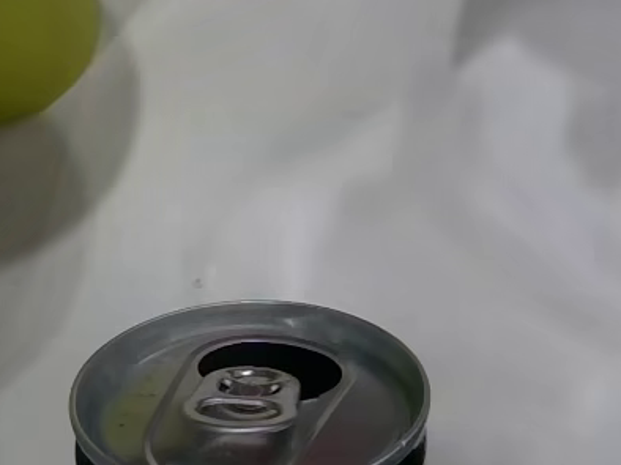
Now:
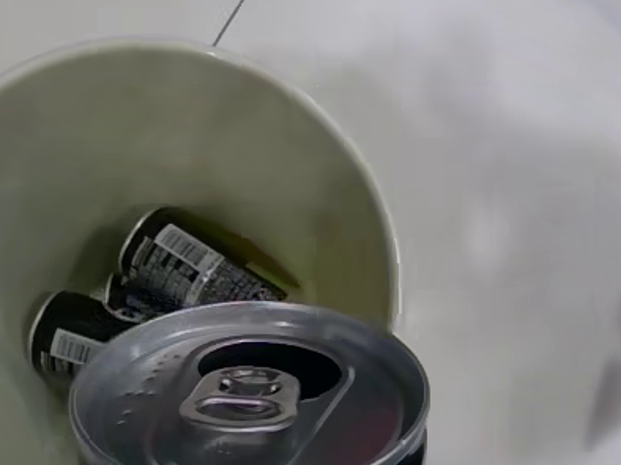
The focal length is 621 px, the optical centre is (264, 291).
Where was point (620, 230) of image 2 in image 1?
out of view
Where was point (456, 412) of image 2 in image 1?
[303, 44]
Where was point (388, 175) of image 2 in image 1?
out of view
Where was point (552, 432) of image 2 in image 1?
[414, 53]
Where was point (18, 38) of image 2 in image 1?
out of view
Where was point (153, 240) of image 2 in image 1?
out of view
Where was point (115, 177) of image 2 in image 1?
out of view
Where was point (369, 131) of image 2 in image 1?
out of view
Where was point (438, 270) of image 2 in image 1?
out of view
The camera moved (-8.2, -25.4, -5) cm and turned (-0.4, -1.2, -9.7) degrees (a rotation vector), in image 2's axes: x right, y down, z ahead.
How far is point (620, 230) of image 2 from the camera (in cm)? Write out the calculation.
In image 1: out of view, so can't triangulate
Depth ~ 51.3 cm
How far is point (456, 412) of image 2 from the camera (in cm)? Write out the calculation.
In image 1: (303, 44)
Lens distortion: small
Corrected for the turn = (303, 44) rotated by (0.4, 1.2, 9.7) degrees = (358, 50)
Disparity in y = 50 - 412 = -362 px
Pixels from centre = 50 - 291 = -241 px
Depth = (focal length * move down - pixels from centre * move ahead) / disparity = (621 * (-25.4) - (-241) * (-5)) / (-362) = (-15773.4 - 1205) / (-362) = -16978.4 / (-362) = 46.9 cm
